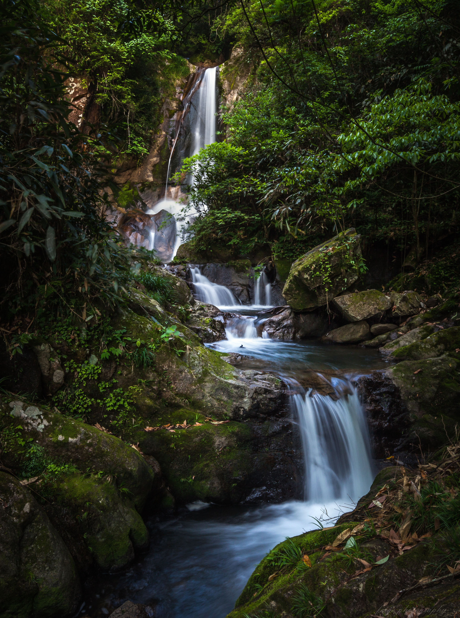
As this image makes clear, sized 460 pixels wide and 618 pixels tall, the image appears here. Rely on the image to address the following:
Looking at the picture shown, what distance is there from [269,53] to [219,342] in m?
12.6

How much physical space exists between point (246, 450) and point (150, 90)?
64.8 ft

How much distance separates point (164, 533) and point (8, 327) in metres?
2.88

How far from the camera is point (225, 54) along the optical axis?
21.2m

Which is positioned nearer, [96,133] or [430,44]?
[96,133]

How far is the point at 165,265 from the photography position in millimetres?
12938

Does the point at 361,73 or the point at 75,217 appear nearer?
the point at 75,217

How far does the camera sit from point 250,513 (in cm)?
405

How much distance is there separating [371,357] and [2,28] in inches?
289

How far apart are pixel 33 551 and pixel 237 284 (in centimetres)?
1041

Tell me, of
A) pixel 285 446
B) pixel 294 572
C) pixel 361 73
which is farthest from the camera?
pixel 361 73

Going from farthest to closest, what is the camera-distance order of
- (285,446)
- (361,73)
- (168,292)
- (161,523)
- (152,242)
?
(152,242) → (361,73) → (168,292) → (285,446) → (161,523)

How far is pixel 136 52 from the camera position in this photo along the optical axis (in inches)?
623

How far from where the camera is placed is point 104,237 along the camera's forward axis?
4.11 m

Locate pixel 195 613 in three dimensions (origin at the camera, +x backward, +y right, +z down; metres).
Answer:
(-2.94, -0.30, 2.66)

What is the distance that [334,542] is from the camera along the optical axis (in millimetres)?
2275

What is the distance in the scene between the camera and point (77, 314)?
13.3 ft

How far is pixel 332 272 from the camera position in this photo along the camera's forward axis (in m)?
8.82

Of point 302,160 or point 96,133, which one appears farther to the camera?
point 302,160

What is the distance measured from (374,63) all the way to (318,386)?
1157cm

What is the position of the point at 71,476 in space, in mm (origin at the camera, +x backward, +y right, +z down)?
(-3197, -1505, 1591)

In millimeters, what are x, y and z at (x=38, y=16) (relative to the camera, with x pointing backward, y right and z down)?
(-5129, -2930, -4467)

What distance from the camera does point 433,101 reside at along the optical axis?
584cm
